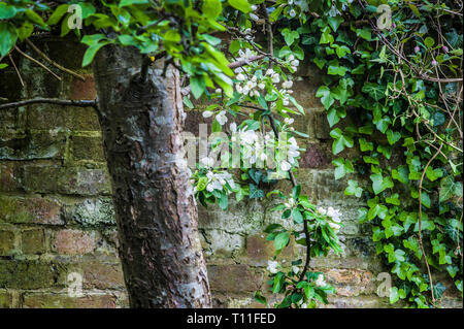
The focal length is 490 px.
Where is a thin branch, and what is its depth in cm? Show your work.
Location: (54, 62)
Edge pixels: (26, 41), (84, 80)
Apparent span = sqrt((84 - 26)^2 + (80 - 41)^2) = 70 px
Physical span: about 15.6 cm
Depth = focal length * physical span / apparent span = 490 * 15.6 / 70 = 109.2 cm
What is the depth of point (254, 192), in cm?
114.2
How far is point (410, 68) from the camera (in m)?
1.102
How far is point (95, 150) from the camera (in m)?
1.151
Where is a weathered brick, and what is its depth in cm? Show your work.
Location: (68, 301)
Edge pixels: (23, 301), (114, 301)
Apparent span = 114 - 23 = 91 px
Physical span: about 21.1 cm
Depth = focal length * physical span / apparent span = 490 * 21.1 / 91 = 113.6 cm
